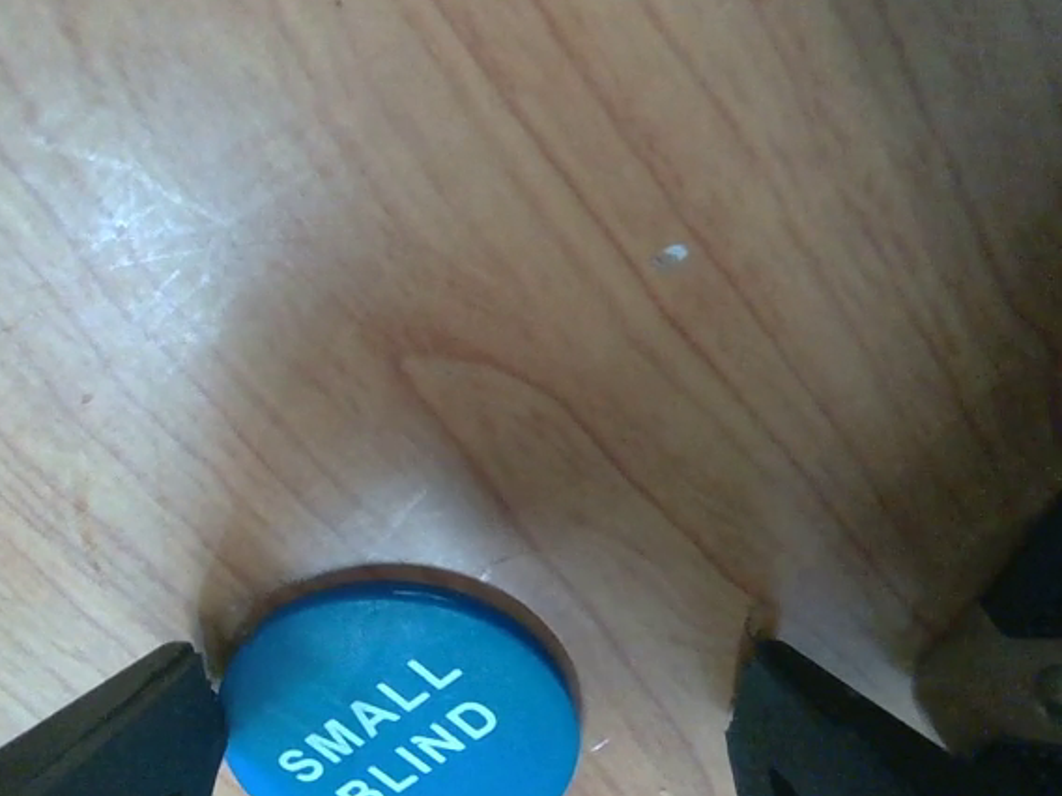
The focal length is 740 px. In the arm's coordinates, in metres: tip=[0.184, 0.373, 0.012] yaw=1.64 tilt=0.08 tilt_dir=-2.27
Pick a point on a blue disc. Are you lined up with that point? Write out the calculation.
Blue disc: at (402, 720)
Spot straight below the gripper: (472, 678)
Offset right in the image ≈ -0.009 m
Offset up in the image ≈ -0.004 m
Image right, in the arm's axes = (cos(yaw), sin(yaw)) = (cos(1.64), sin(1.64)) = (-0.069, 0.998)
Image up, in the arm's axes = (-sin(yaw), cos(yaw)) = (-0.998, -0.069)
Move = offset right * image right + offset up * image up = -0.009 * (-0.069, 0.998) + (-0.004) * (-0.998, -0.069) = (0.005, -0.009) m
Target = tip + move = (0.184, 0.373) + (0.005, -0.009) = (0.189, 0.364) m
Length of the move = sqrt(0.005^2 + (-0.009)^2) = 0.010 m
Lined up (within 0.02 m)? 0.010 < 0.02, so yes
